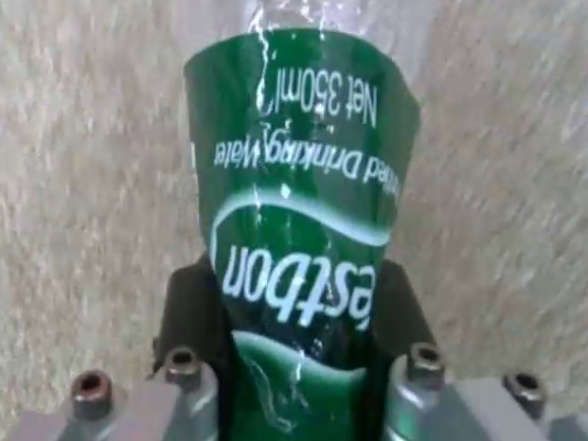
When the surface at <42, 187> and the surface at <182, 373> are compared by camera distance, the farther is the surface at <42, 187>.
In this image, the depth of the surface at <214, 321> is roughly 0.10 meters.
The depth at the surface at <554, 128> is 0.16 meters.
Relative to the camera, the surface at <41, 149> is deeper than the surface at <294, 279> by 0.05 meters.
